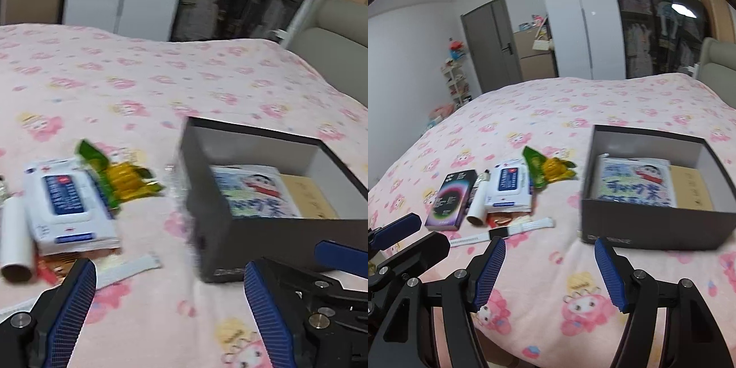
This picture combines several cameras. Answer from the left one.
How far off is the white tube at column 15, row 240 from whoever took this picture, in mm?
I'd estimate 277mm.
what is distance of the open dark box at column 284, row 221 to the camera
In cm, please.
Depth: 31.0cm.
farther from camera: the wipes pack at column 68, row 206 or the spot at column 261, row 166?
The spot at column 261, row 166 is farther.
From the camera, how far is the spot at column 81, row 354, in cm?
The depth is 23.4cm.
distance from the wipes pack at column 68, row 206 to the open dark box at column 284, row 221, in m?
I get 0.253m.
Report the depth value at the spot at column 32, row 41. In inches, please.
The camera is 37.2in from the spot at column 32, row 41.
